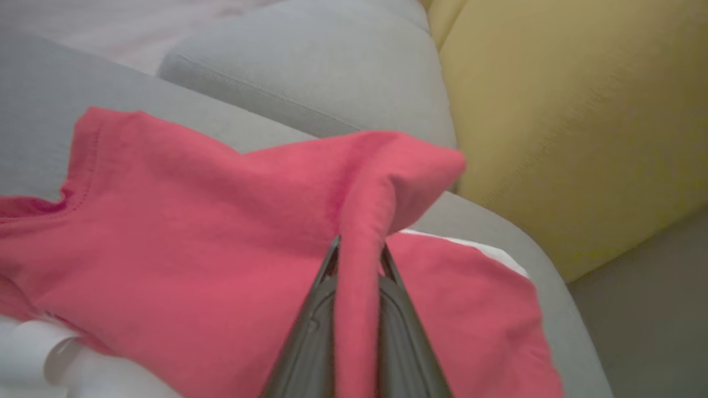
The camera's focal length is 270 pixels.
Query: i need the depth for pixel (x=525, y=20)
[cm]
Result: Maybe 56.3 centimeters.
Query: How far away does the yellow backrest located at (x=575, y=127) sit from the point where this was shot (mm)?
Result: Roughly 355 millimeters from the viewpoint.
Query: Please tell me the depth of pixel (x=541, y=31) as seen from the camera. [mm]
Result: Somewhere near 482 millimeters.
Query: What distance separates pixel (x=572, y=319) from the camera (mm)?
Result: Looks like 279 millimeters.
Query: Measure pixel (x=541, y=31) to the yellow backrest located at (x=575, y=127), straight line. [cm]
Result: Approximately 26.1 centimeters.
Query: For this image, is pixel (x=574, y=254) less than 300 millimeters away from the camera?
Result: No.
